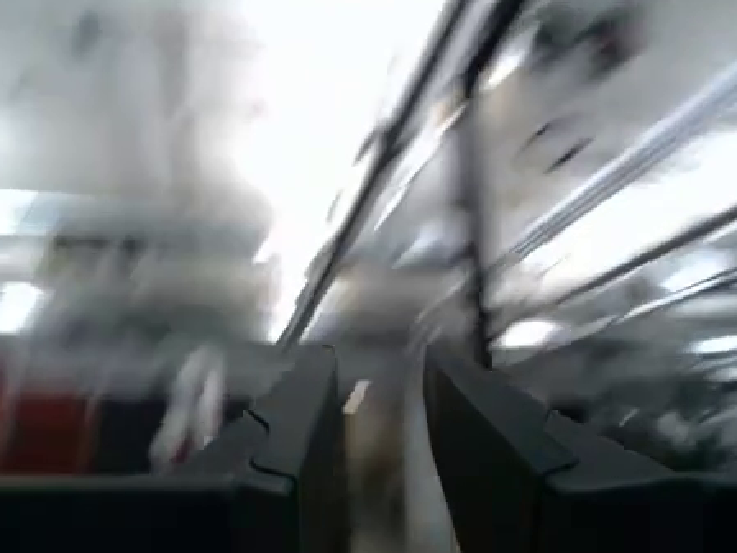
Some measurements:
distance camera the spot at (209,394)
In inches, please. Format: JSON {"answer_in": 123.5}
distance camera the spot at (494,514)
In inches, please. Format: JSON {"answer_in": 2.9}
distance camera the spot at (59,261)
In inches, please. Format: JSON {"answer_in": 143.1}
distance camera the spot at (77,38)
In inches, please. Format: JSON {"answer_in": 80.7}
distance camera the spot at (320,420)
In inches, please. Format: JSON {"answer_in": 2.9}
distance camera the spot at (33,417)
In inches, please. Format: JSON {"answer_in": 123.3}
